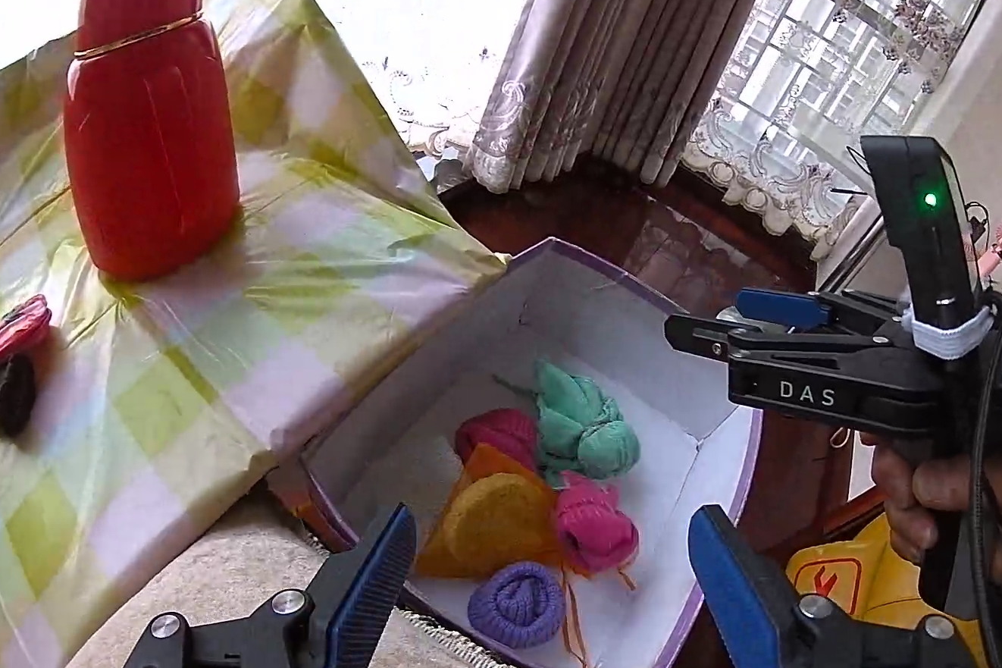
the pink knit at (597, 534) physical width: 47 mm.
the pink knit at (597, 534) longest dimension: 83 mm.
